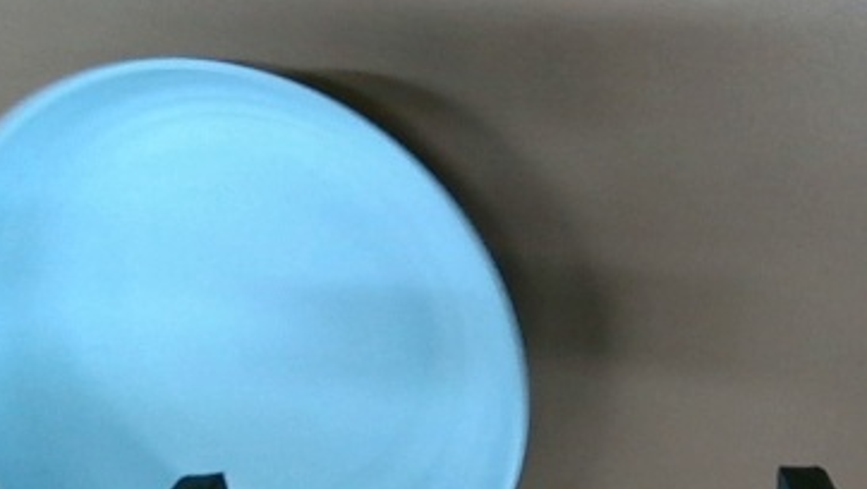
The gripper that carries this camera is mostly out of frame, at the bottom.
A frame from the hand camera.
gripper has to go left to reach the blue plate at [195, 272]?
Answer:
yep
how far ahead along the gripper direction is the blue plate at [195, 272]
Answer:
14.9 cm in the pointing direction.
